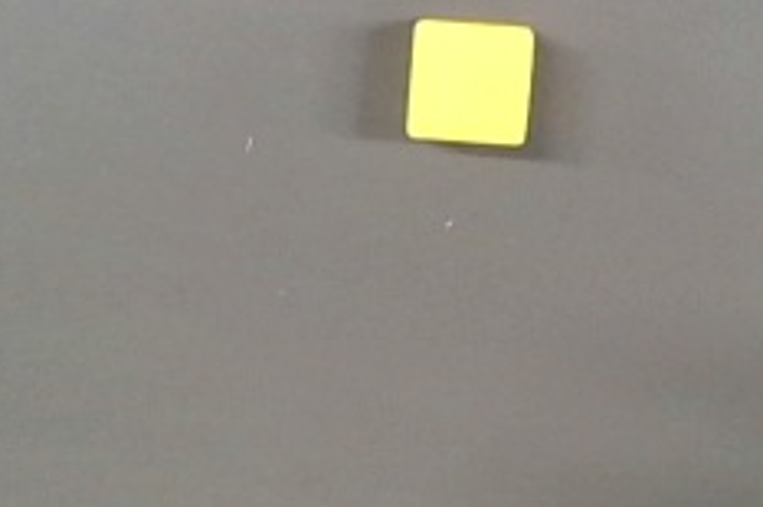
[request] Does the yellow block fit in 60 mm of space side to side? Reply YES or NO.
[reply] YES
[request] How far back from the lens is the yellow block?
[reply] 525 mm
